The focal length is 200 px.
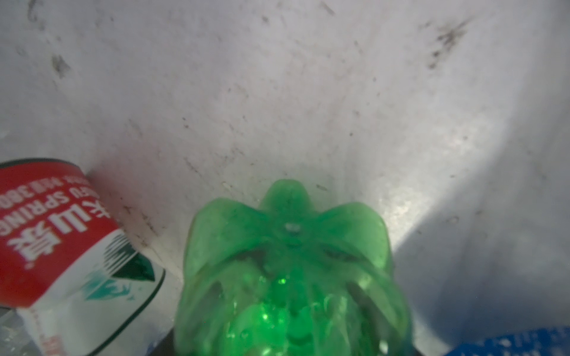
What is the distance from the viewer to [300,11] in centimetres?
6.4

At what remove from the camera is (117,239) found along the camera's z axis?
0.248ft

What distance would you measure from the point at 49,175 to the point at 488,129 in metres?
0.15

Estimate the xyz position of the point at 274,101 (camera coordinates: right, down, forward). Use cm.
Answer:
(-0.3, -2.5, 7.5)

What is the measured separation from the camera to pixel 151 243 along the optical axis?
0.350 ft

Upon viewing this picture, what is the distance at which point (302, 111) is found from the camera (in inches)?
2.91

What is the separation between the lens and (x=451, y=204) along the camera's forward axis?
75 mm

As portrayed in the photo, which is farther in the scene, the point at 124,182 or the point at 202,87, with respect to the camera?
the point at 124,182

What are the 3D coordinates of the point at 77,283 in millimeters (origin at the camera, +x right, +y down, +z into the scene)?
(-67, 34, 65)

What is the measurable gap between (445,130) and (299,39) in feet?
0.19

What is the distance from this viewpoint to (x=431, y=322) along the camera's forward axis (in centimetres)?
9.5

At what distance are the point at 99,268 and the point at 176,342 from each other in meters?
0.04

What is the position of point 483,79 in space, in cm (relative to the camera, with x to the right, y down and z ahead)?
(6.2, -2.7, 6.1)

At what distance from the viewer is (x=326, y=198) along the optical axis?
0.08m

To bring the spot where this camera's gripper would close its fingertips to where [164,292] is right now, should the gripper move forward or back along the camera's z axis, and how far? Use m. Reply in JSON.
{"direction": "forward", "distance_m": 0.024}

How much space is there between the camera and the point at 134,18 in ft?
0.24

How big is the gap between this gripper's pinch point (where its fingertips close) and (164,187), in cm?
7.2

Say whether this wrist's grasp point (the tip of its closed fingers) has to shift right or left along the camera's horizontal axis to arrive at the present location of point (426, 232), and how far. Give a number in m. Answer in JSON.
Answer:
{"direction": "right", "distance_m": 0.058}

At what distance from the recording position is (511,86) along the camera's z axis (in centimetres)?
6.0

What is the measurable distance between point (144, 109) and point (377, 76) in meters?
0.09

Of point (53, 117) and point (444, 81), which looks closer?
point (444, 81)

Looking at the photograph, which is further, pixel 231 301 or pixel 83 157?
pixel 83 157

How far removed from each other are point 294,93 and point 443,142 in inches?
2.13

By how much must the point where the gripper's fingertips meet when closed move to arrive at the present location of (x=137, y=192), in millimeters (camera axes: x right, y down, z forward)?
(-72, -42, 3)

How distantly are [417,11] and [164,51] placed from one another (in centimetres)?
8.6
